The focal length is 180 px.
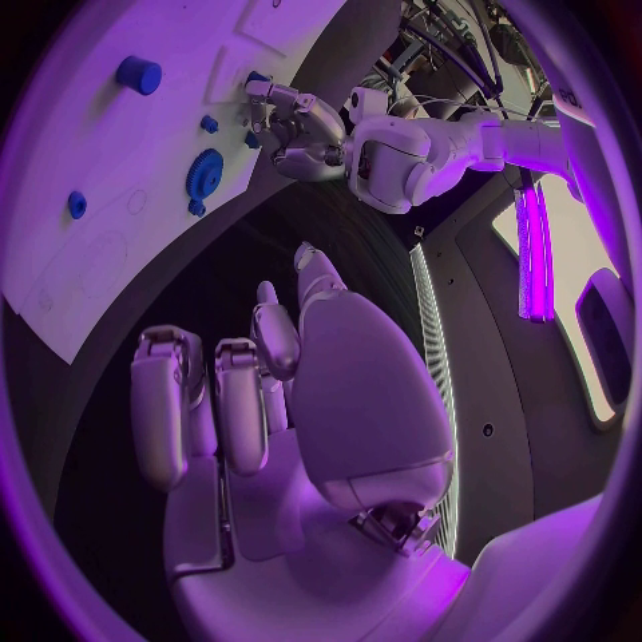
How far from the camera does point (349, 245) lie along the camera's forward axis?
1.374 m

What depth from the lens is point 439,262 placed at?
208.7cm

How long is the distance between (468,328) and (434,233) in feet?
5.561

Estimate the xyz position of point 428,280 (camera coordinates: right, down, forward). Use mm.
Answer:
(1513, -439, 2124)

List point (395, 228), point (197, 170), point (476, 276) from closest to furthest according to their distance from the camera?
point (197, 170), point (476, 276), point (395, 228)

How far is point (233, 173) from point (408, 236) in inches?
115.11

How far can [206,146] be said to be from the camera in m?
0.159

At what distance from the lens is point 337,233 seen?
1.301 m

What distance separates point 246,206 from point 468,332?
189.8cm

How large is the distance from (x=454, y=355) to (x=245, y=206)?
1820 mm

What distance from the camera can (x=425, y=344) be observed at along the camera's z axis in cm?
168.7

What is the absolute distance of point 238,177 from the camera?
284mm

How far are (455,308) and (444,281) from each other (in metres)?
0.415

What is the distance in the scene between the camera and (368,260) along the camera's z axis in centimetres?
151.5

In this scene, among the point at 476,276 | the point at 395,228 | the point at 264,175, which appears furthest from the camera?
the point at 395,228

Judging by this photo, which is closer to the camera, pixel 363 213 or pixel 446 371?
pixel 446 371

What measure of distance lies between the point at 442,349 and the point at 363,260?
1.051m

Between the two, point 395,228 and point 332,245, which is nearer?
point 332,245

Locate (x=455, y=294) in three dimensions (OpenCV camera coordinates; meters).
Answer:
(1.563, -0.234, 1.660)

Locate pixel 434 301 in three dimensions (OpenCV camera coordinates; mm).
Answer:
(1417, -187, 1892)

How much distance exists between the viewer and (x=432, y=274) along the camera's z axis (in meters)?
2.100

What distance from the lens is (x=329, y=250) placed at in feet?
3.645

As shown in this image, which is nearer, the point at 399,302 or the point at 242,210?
the point at 242,210
